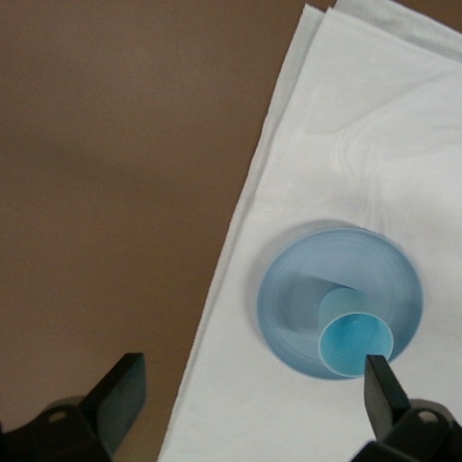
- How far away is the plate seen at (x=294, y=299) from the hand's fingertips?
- About 29.7 cm
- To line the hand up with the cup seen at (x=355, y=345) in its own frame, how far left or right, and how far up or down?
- Right by 10.0 cm, down by 9.0 cm
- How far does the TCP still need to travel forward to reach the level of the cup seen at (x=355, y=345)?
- About 26.4 cm
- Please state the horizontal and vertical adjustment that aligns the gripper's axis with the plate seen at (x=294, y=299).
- Right by 2.9 cm, down by 4.3 cm
